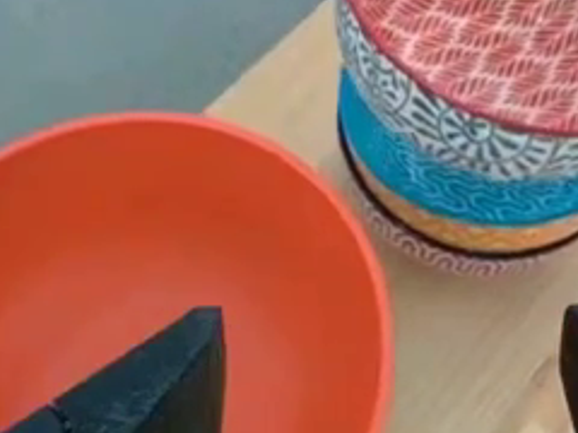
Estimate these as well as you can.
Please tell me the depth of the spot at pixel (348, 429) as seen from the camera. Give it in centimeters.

21.0 cm.

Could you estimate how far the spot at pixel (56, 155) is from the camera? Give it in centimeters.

24.2 cm.

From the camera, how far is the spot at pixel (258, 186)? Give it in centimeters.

24.7 cm.

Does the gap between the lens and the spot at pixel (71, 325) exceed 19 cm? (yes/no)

Yes.

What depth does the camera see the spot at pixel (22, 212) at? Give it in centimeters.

24.7 cm.

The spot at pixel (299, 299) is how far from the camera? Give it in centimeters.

25.1 cm.

